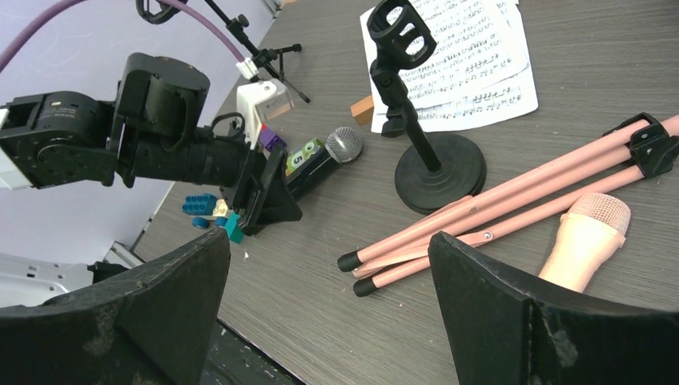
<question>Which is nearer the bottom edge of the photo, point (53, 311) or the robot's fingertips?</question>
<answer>point (53, 311)</answer>
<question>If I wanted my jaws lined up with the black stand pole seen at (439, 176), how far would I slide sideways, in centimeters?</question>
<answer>12.8cm to the right</answer>
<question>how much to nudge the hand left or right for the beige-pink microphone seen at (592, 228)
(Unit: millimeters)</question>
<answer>220mm to the right</answer>
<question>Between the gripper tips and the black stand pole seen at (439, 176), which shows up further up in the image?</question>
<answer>the black stand pole seen at (439, 176)</answer>
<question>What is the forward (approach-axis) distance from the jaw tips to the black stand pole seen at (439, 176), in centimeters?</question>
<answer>20.1cm</answer>
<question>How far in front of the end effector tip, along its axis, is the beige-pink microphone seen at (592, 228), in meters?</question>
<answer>0.081m</answer>
